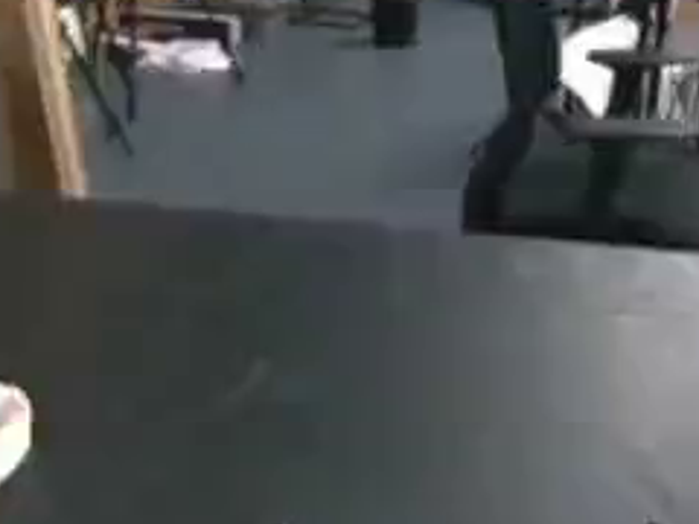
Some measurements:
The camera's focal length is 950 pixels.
Which one's nearer, pixel x=511, y=336 or pixel x=283, y=74?
Answer:
pixel x=511, y=336
What's the as-the-crow-flies distance from pixel x=240, y=292 to pixel x=283, y=74? I need it in centimeters.
Answer:
436.0cm
Give me the depth of pixel x=152, y=286. I need it in centimeters.
Answer:
55.4cm
